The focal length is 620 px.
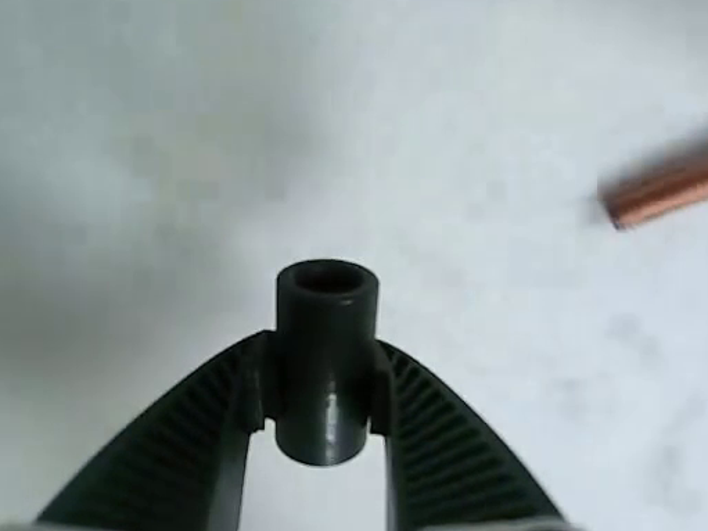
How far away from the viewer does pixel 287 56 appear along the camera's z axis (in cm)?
13.1

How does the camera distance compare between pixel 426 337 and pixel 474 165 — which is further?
pixel 426 337

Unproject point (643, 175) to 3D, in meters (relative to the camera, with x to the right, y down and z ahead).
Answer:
(0.066, -0.020, 0.143)

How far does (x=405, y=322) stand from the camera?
16.4 cm

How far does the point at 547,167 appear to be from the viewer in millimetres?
143

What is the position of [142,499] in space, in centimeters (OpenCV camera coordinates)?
(-2.8, 3.1, 8.3)

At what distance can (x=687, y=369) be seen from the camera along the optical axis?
17.1 cm

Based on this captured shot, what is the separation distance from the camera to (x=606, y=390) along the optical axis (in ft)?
0.57

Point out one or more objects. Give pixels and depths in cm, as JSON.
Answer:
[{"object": "black sleeve", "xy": [324, 302], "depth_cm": 11.2}]

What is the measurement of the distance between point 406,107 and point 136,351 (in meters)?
0.10

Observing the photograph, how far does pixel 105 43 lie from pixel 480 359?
0.12 m

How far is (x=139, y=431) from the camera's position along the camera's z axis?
9.8cm

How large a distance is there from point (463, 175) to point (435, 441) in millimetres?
68

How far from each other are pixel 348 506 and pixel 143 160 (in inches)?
4.90

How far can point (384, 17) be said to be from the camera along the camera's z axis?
127 millimetres

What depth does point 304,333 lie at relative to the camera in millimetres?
115

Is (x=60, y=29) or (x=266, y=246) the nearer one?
(x=60, y=29)

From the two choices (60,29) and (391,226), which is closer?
(60,29)
